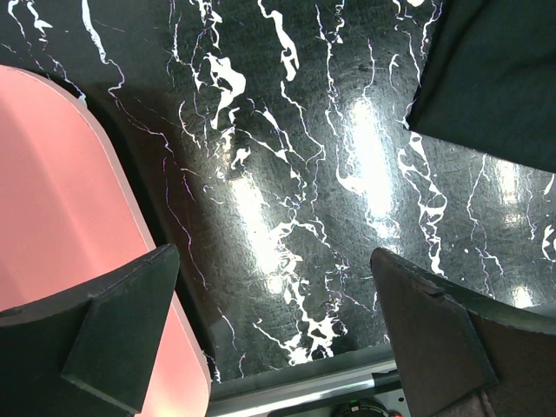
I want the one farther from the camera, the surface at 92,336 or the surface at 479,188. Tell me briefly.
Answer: The surface at 479,188.
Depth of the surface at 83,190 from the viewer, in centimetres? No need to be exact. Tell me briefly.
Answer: Roughly 27 cm from the viewpoint.
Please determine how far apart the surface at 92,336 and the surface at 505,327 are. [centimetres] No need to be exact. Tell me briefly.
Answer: 9 cm or so.
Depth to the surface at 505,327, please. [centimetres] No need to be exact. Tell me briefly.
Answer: Approximately 7 cm.
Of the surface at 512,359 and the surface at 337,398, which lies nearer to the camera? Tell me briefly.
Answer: It's the surface at 512,359.
